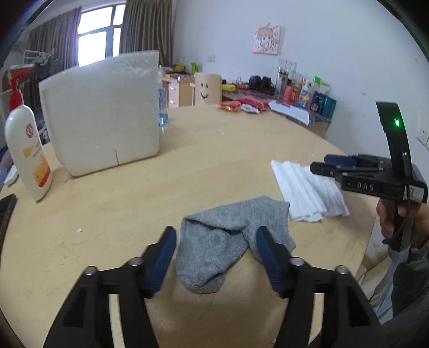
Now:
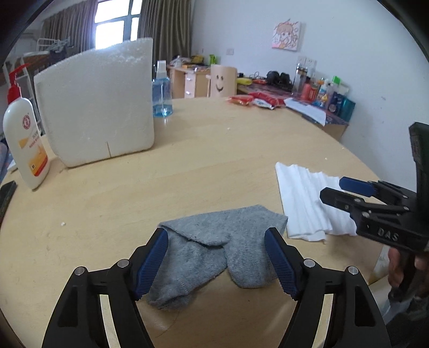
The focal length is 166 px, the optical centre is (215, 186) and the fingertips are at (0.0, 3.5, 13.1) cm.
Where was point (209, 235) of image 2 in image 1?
[230, 222]
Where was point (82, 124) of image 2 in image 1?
[90, 133]
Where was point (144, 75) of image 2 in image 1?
[152, 86]
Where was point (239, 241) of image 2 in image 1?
[255, 224]
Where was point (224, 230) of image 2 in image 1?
[240, 217]
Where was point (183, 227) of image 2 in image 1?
[206, 218]
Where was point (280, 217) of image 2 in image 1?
[283, 203]
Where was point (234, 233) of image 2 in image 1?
[249, 218]
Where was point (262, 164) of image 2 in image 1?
[258, 162]
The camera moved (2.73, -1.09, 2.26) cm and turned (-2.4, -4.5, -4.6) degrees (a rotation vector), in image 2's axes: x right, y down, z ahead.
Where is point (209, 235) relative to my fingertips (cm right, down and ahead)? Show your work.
Match in image 1: (230, 222)
Lens distortion: small
Without the rotation = (230, 222) rotated by (2.4, 4.5, 4.6) degrees = (240, 217)
Shift in x = 240 − 209 = 31 px
Pixels from centre = 240 − 215 = 25 px
Depth = (focal length × move right − pixels from centre × move ahead) / shift = (166 × 2.73 − 25 × 2.26) / 31 = (453.18 − 56.5) / 31 = 396.68 / 31 = 12.8 cm
Right of the camera = (x − centre x) × depth / focal length = (209 − 215) × 12.8 / 166 = -0.5 cm
Down from the camera = (y − centre y) × depth / focal length = (235 − 186) × 12.8 / 166 = 3.8 cm
From the fingertips = (right, down, depth) − fingertips = (-0.5, 3.8, 12.8) − (0.0, 3.5, 13.1) = (-0.5, 0.3, -0.3) cm
Between the fingers? yes
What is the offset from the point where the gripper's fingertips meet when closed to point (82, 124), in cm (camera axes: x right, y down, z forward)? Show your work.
Match in image 1: (90, 133)
Lens distortion: too large to triangulate
Depth by eye ≈ 15.2 cm
Right of the camera ≈ -17.5 cm
Down from the camera ≈ -8.1 cm
From the fingertips = (right, down, depth) − fingertips = (-17.5, -8.1, 15.2) − (0.0, 3.5, 13.1) = (-17.5, -11.6, 2.1) cm
Between the fingers? no
